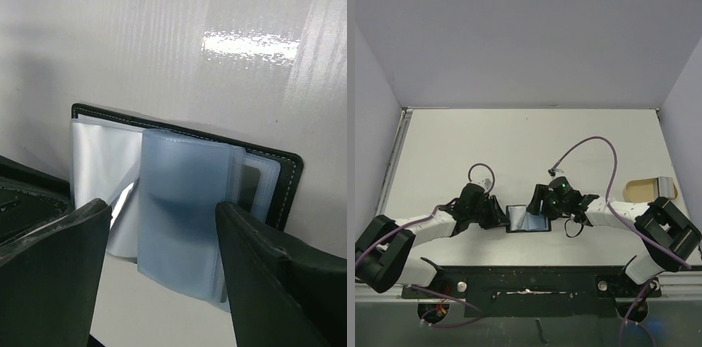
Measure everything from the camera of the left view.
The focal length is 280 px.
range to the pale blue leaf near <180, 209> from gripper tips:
1.6 centimeters
